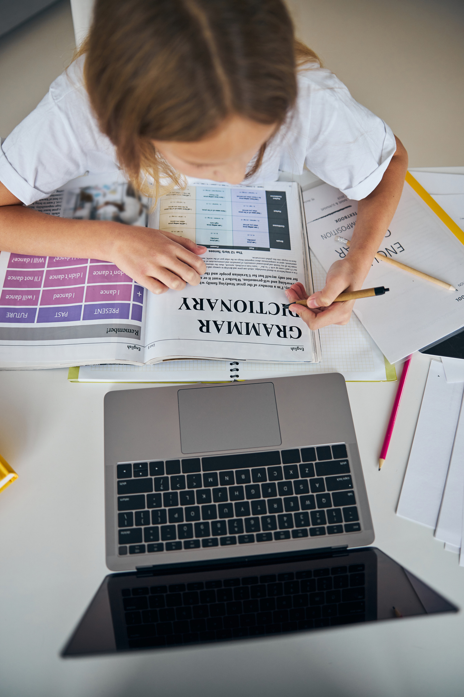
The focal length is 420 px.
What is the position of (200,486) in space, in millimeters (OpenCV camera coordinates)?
(-37, 161, 491)

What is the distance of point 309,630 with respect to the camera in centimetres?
39

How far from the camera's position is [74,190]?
26.5 inches

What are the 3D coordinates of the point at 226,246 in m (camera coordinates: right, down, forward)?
(-0.01, -0.15, 0.62)

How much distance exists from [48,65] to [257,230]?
524 millimetres

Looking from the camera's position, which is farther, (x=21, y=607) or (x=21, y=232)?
(x=21, y=232)

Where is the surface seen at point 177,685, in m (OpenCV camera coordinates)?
(-0.06, 0.36, 0.45)

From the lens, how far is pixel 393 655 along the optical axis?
18.2 inches

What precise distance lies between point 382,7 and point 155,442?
3.01ft

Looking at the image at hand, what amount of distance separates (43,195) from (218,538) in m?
0.54

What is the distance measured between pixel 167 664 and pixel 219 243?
530mm

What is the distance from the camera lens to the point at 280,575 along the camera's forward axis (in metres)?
0.45

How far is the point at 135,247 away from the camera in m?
0.58

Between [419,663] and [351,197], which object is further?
[351,197]

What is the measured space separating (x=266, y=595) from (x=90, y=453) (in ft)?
0.86

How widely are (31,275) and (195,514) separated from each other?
0.41 m

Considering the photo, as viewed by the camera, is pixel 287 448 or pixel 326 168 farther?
pixel 326 168

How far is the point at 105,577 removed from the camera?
1.55 feet

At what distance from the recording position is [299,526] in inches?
18.9

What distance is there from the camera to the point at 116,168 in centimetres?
67

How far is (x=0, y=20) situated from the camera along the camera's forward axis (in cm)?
75
